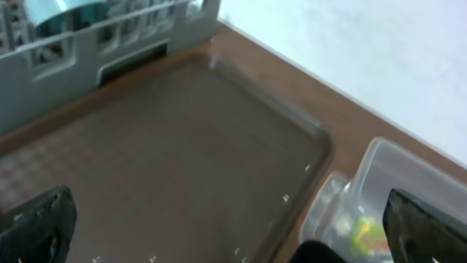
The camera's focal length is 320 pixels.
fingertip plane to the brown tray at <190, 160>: 26.8 centimetres
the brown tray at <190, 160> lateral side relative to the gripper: Left
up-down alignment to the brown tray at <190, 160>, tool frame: Down by 16.9 centimetres
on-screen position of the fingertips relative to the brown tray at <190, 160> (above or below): Below
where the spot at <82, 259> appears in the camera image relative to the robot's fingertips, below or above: Below
